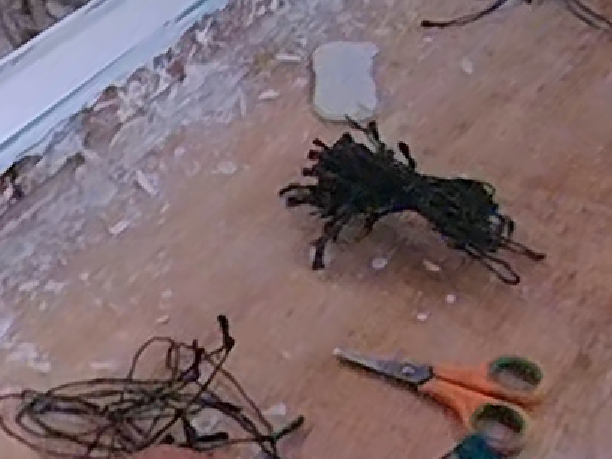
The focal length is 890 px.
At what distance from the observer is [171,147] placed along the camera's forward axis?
2.269 feet

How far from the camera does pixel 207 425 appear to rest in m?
0.501

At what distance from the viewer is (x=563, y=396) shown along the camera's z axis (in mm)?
496

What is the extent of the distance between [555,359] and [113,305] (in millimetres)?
275

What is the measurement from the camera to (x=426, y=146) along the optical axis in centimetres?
68.3

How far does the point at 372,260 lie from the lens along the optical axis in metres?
0.587

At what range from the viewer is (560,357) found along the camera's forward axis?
1.688 feet

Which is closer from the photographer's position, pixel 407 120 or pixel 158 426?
pixel 158 426

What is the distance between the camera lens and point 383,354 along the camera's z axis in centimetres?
52.5

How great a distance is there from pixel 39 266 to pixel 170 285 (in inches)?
3.83

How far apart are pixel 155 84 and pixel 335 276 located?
0.255 metres

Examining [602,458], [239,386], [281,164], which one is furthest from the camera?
[281,164]

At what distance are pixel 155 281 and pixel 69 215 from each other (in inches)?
3.98

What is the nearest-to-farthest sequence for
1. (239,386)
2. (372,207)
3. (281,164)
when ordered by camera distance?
(239,386) → (372,207) → (281,164)

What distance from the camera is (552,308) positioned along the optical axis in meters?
0.544

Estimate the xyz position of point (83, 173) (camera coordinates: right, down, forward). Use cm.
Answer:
(-17.0, -4.3, 67.9)

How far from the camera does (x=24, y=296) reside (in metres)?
0.589

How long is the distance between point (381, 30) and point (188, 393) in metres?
0.428

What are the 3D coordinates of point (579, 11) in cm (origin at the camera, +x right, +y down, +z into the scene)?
(25.1, -20.0, 80.2)

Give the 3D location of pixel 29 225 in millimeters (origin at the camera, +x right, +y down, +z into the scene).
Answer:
(-199, -3, 641)

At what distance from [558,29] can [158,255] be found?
42.5cm

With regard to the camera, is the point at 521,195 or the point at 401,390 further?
the point at 521,195

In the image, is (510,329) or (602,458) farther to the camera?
(510,329)
